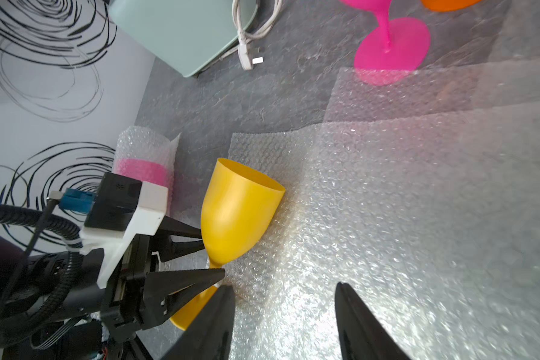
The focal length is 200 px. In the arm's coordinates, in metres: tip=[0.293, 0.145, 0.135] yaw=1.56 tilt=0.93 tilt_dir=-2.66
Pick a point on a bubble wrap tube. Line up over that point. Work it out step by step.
Bubble wrap tube: pixel (141, 154)
Where the gripper would land: (354, 273)
Gap right in the image ≈ -0.352 m
Gap up in the image ≈ 0.174 m
Image right, in the arm's axes = (cos(yaw), sin(yaw)) = (cos(1.56), sin(1.56)) = (0.011, 1.000)
Image up, in the arm's axes = (-sin(yaw), cos(yaw)) = (-1.000, 0.011)
Move = gap right * image right + gap up * image up = -0.352 * (0.011, 1.000) + 0.174 * (-1.000, 0.011) = (-0.178, -0.350) m
New position = tip + move = (0.293, 0.145) + (-0.178, -0.350) = (0.115, -0.205) m
Length of the move = sqrt((-0.178)^2 + (-0.350)^2) = 0.393 m
Lined up already (within 0.02 m)? 0.393 >= 0.02, so no
